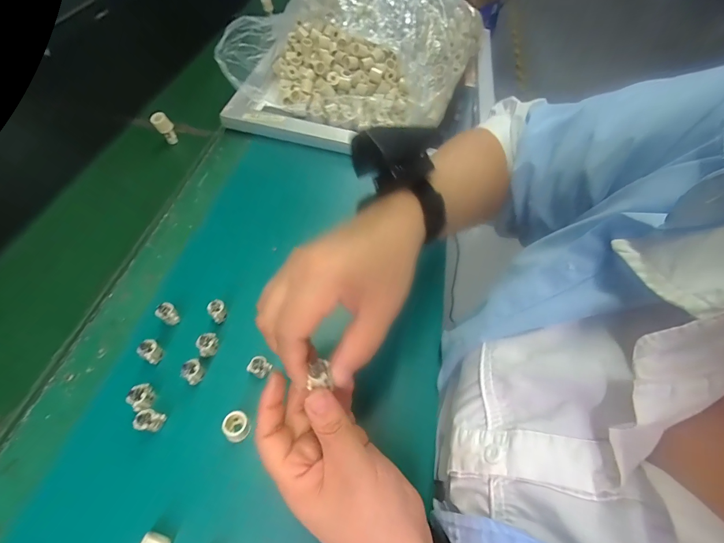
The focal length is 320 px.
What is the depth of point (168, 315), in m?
0.30
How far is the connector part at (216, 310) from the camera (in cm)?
31.8
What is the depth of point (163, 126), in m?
0.46
